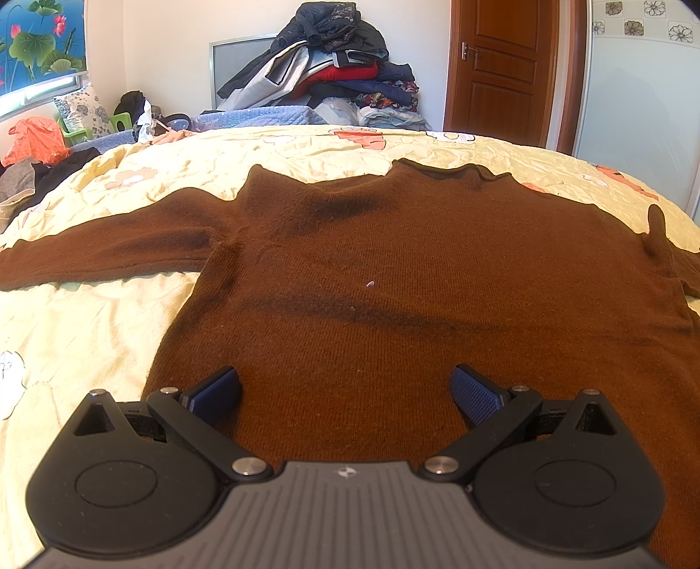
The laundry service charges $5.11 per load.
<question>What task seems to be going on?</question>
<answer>Folding clothes</answer>
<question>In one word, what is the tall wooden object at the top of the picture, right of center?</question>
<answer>Door</answer>
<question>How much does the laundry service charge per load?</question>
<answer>$5.11 per load</answer>
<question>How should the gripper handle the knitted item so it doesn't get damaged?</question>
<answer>Pinch the fabric gently and lift it slowly so the knit doesn't snag or stretch.</answer>
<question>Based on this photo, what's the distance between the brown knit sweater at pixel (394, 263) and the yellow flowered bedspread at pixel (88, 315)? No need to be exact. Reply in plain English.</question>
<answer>Going straight from the brown knit sweater at pixel (394, 263) to the yellow flowered bedspread at pixel (88, 315) covers 214 millimetres.</answer>
